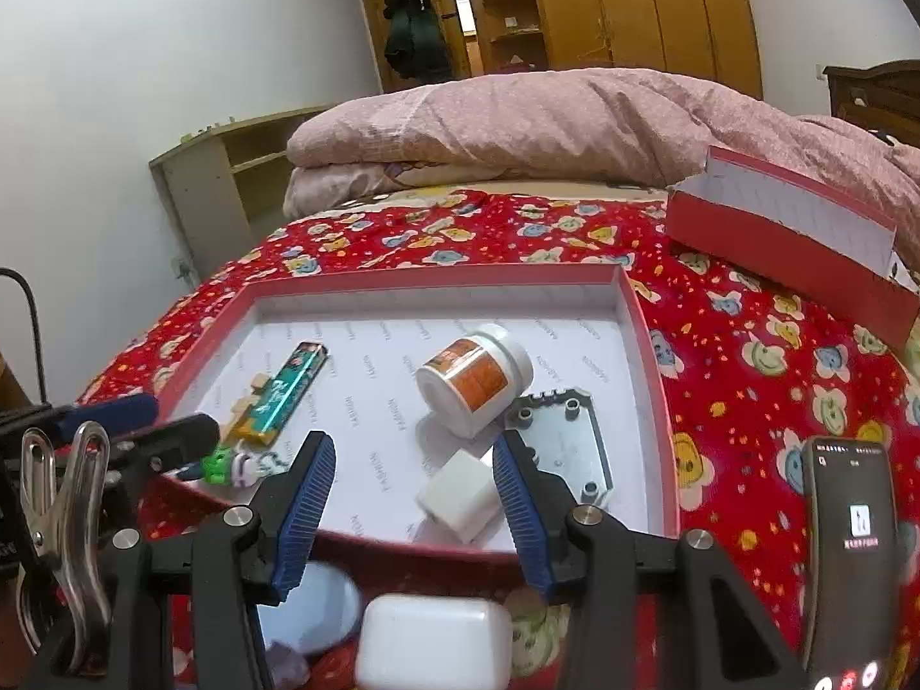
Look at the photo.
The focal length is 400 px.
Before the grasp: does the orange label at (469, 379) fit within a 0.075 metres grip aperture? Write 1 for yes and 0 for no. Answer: 1
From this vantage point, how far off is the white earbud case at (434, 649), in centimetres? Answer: Maybe 10 centimetres.
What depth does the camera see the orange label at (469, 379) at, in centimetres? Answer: Roughly 17 centimetres from the viewpoint.
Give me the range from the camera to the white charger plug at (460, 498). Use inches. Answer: That's 6 inches.
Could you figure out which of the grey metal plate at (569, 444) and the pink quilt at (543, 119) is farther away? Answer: The pink quilt lies farther out.
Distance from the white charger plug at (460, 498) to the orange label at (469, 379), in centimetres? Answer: They're about 5 centimetres apart.
